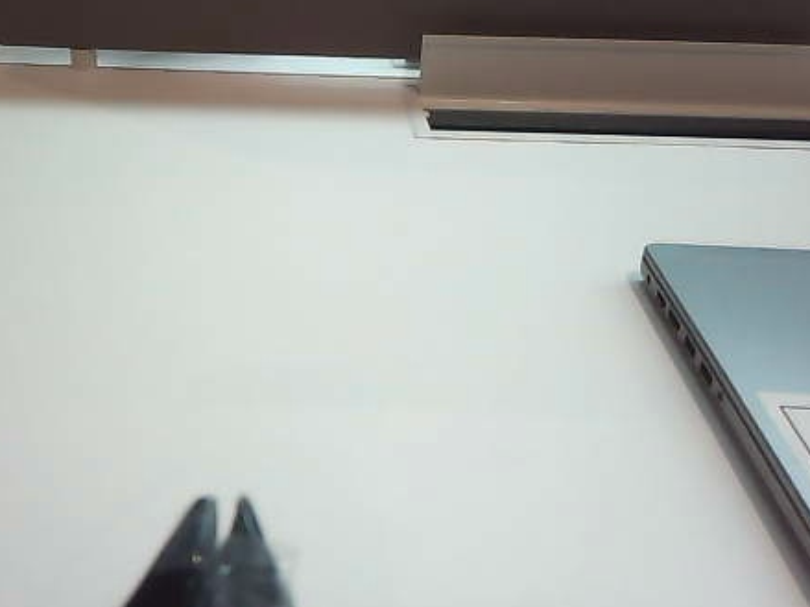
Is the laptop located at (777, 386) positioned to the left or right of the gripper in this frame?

Right

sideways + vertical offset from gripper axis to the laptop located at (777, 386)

Right 207 mm / down 165 mm

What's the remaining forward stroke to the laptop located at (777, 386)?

About 210 mm

